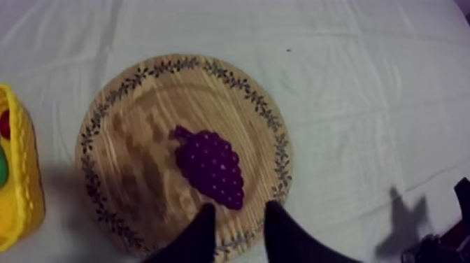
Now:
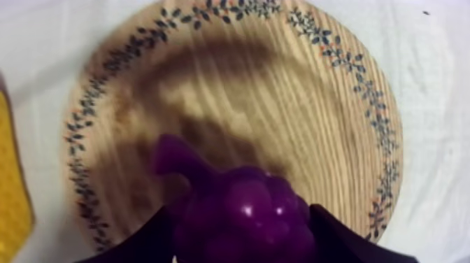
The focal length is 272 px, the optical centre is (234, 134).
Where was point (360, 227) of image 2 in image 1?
[271, 179]
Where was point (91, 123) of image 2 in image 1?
[98, 132]
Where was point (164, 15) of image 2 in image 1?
[139, 71]
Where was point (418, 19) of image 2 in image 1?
[282, 54]
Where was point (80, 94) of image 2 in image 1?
[91, 115]
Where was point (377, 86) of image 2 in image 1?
[258, 93]
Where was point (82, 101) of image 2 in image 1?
[92, 120]
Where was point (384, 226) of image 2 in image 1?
[289, 177]
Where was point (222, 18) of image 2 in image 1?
[169, 71]
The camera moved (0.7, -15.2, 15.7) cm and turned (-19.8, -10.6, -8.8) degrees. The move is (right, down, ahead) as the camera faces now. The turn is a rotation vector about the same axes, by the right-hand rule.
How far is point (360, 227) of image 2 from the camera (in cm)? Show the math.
Same point in image 1: (271, 179)
Lens distortion: too large to triangulate
Depth ≈ 24.4 cm
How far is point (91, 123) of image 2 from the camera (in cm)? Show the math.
Same point in image 1: (98, 132)
Lens distortion: too large to triangulate
Depth ≈ 22.4 cm
